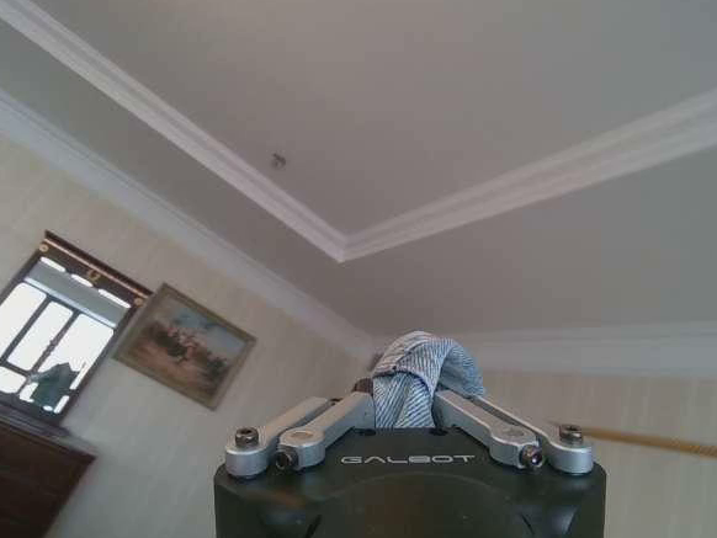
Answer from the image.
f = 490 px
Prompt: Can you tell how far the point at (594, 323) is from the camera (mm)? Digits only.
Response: 2394

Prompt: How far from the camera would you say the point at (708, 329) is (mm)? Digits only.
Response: 2013

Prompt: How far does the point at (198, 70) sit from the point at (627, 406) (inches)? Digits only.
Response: 95.7

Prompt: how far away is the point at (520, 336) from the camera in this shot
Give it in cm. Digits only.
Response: 282.8

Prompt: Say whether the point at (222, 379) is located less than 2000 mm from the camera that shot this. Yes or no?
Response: No.

